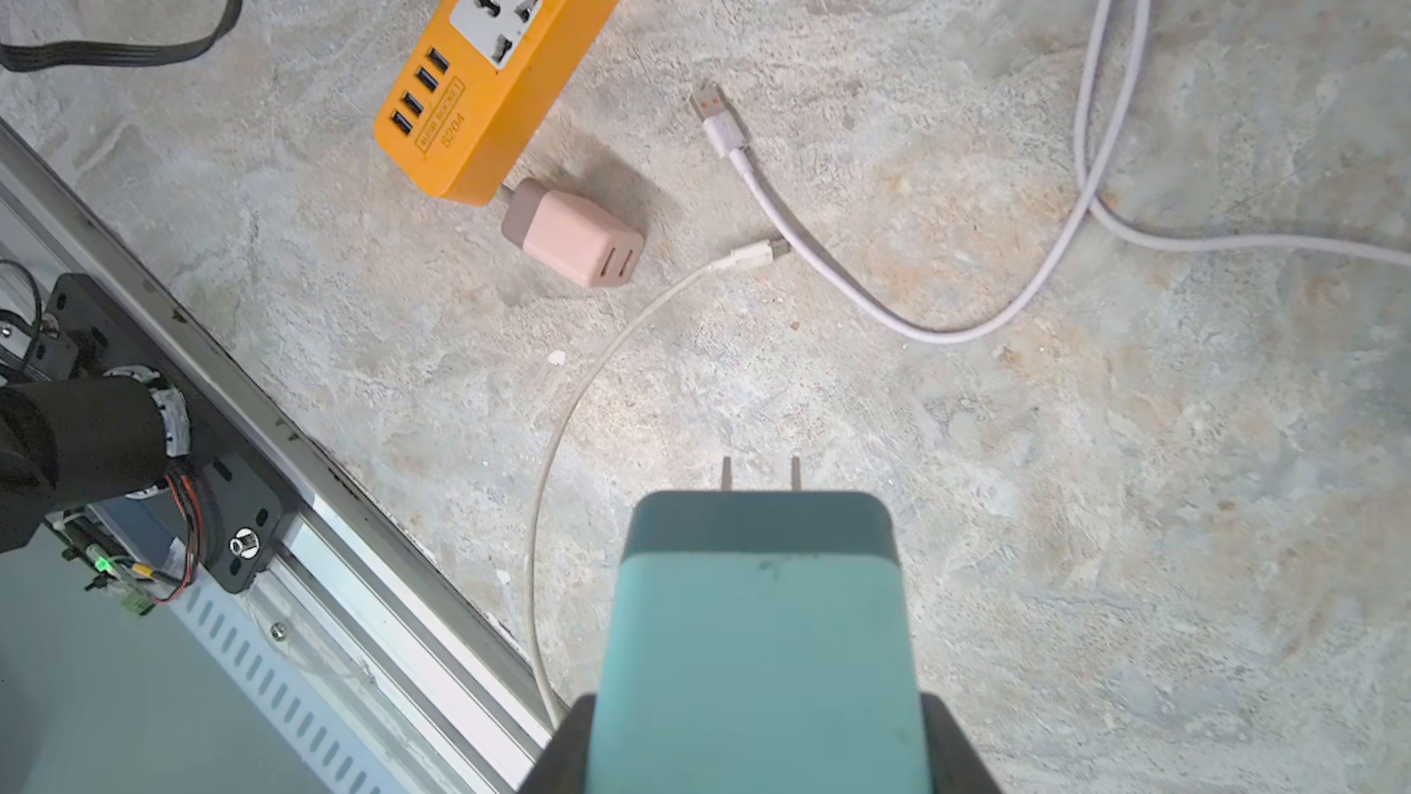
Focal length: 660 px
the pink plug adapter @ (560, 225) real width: 0.030 m.
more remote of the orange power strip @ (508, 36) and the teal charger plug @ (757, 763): The orange power strip.
